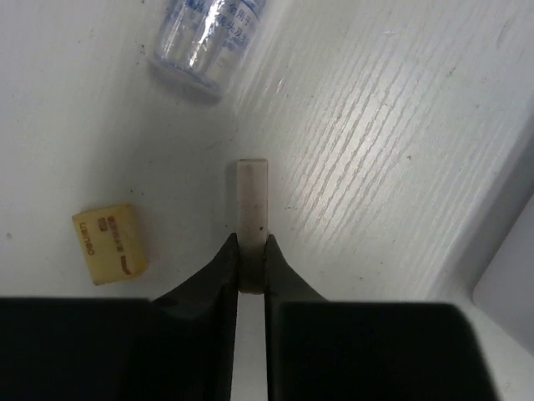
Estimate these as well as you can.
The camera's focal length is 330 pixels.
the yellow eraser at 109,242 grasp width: 24 mm
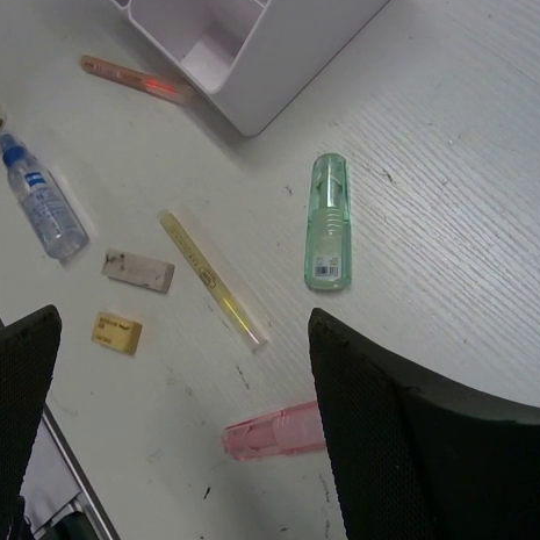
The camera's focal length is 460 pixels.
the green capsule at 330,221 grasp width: 25 mm
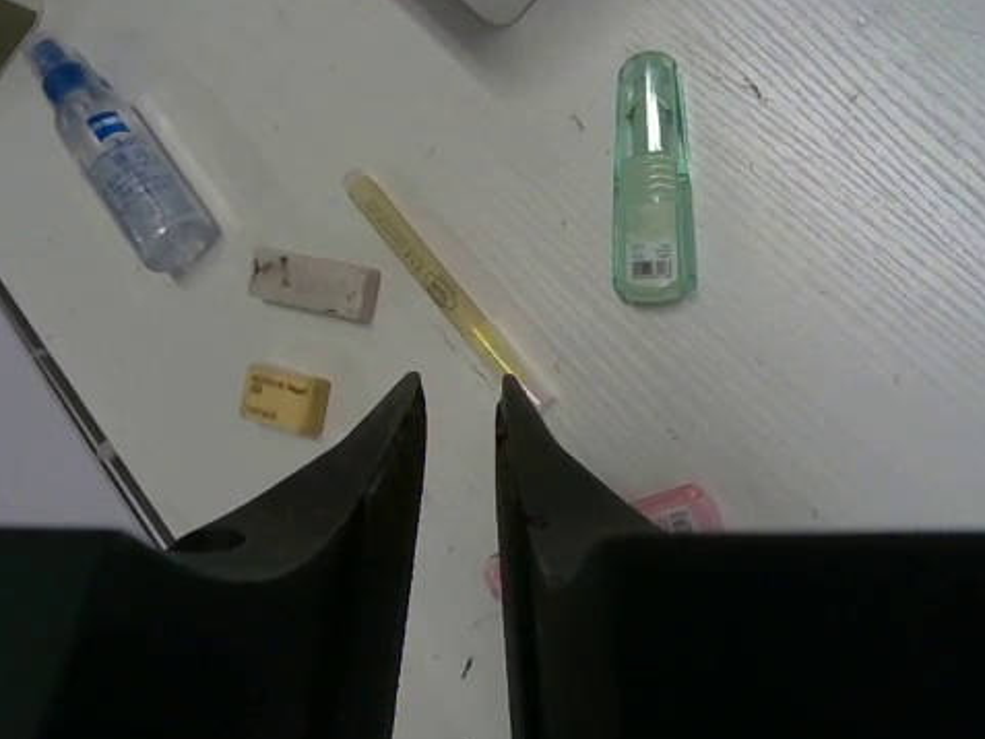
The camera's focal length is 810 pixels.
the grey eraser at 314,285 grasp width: 22 mm
